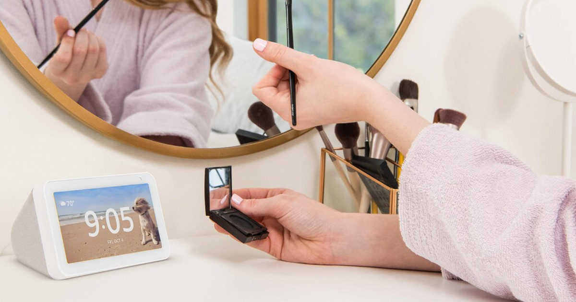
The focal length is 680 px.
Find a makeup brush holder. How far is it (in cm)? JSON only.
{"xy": [368, 181], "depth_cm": 84.8}
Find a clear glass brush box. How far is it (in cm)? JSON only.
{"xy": [360, 182], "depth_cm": 86.9}
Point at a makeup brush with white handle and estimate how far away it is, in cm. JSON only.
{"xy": [378, 153], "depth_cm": 87.4}
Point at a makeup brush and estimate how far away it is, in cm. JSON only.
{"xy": [411, 103], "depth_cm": 93.2}
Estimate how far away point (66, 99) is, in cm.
74.0
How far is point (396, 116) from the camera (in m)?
0.686
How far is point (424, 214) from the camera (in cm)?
64.6
